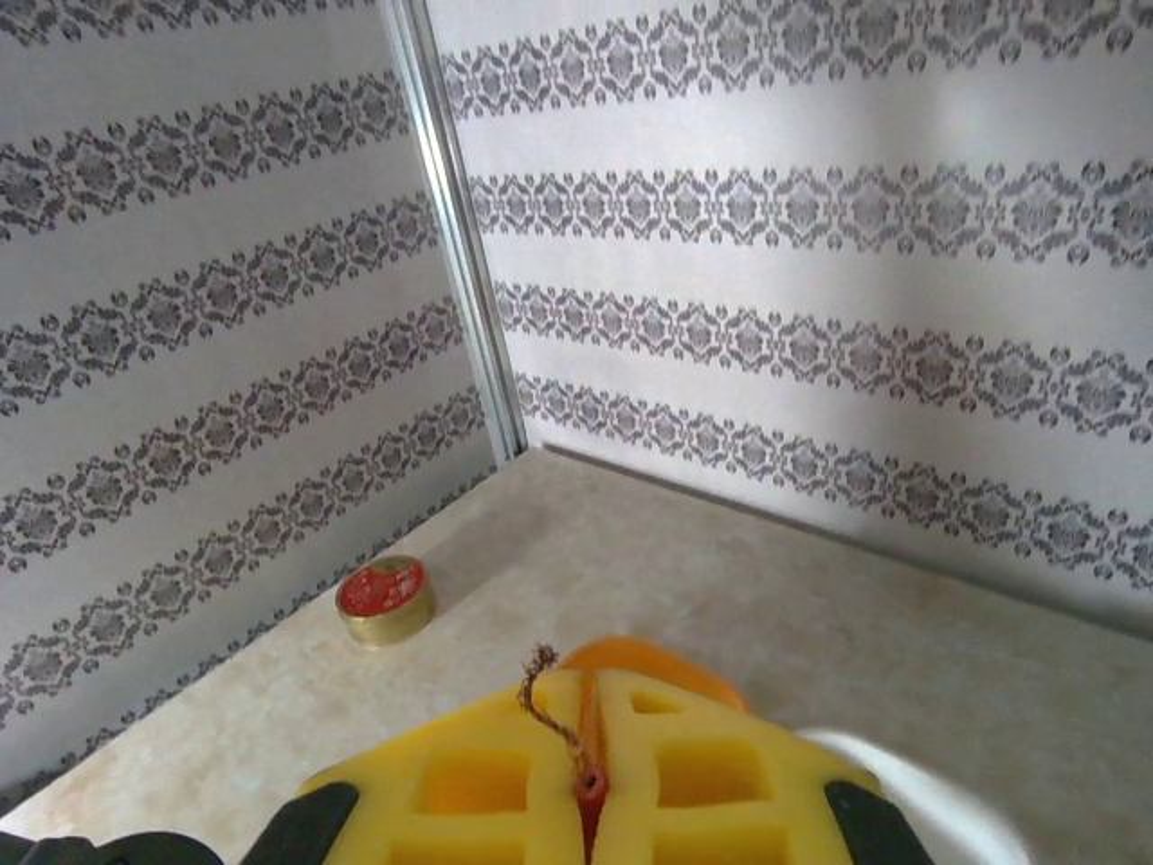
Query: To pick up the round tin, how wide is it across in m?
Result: approx. 0.088 m
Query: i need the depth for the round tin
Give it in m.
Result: approx. 0.717 m
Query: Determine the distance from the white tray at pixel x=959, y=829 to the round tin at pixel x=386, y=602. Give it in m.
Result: approx. 0.520 m
